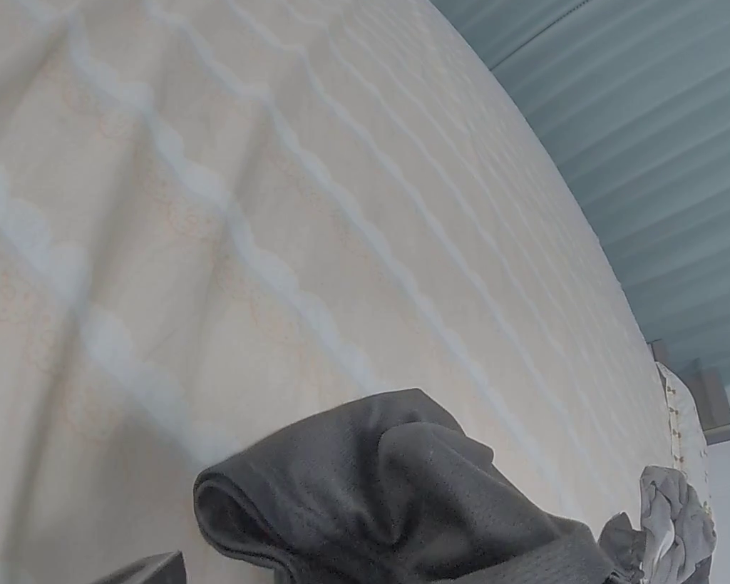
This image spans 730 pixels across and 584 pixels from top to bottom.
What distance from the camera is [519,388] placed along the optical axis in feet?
0.91

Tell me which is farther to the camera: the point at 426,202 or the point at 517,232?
the point at 517,232

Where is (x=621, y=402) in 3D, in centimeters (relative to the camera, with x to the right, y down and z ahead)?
(44.6, 16.9, 54.4)

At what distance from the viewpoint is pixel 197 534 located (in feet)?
0.31

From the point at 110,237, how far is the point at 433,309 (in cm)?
18.1

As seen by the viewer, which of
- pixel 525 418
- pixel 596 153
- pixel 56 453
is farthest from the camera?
pixel 596 153

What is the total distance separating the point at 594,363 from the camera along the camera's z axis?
481mm

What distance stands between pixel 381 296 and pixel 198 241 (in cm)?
10.2

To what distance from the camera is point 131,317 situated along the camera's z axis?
0.11 m

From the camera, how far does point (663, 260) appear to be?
4.135 ft

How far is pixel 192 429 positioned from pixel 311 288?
8.5cm

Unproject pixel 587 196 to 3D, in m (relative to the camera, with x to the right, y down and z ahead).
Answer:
(0.831, -0.390, 1.303)

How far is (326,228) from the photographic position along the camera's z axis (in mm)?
200

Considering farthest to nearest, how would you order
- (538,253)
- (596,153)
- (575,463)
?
(596,153) > (538,253) > (575,463)

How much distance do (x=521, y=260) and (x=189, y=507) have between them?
15.57 inches

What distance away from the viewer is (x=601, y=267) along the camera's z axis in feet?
2.88

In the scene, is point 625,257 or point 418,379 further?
point 625,257

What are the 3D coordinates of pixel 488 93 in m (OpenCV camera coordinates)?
(0.265, -0.441, 0.767)

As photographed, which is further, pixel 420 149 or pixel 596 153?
pixel 596 153

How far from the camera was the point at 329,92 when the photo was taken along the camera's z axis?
0.27 meters

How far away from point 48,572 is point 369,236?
213 mm

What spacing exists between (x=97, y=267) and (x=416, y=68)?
0.48 m

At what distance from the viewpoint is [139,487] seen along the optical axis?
9.1 centimetres
